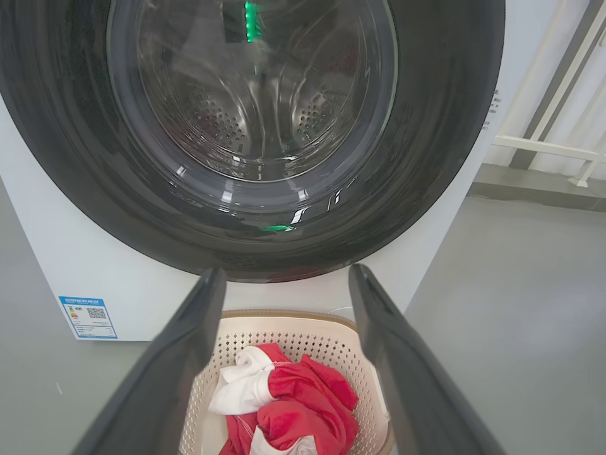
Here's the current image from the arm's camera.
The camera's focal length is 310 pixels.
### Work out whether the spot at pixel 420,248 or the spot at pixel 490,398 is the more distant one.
the spot at pixel 490,398

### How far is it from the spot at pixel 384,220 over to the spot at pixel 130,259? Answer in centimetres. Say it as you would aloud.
thirty-eight centimetres

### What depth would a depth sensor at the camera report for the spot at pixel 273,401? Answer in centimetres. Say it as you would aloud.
forty-four centimetres

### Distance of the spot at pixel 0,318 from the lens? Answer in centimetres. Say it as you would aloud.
fifty-three centimetres

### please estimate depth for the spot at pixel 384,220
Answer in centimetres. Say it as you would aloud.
forty-three centimetres

